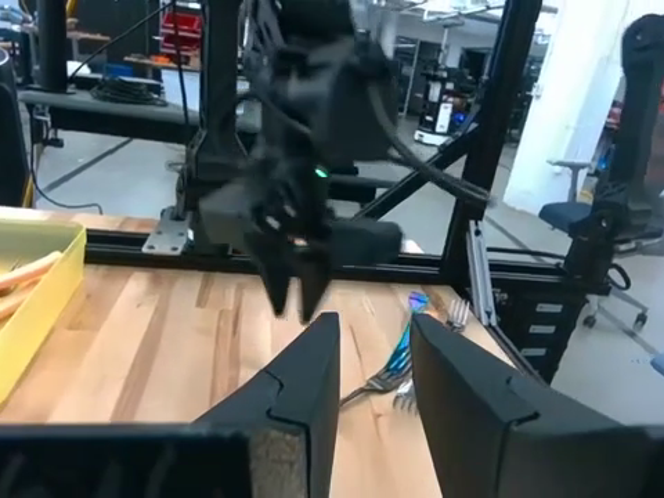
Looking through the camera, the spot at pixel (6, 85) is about 155 cm away.
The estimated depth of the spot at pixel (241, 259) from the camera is 62 cm.
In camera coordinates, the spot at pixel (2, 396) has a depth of 35 cm.
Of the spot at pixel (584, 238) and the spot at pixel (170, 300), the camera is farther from the spot at pixel (584, 238).
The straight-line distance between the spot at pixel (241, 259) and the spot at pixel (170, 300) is 12 cm.
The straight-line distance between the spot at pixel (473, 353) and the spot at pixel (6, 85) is 196 cm.
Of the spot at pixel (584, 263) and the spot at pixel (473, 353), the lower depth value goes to the spot at pixel (473, 353).
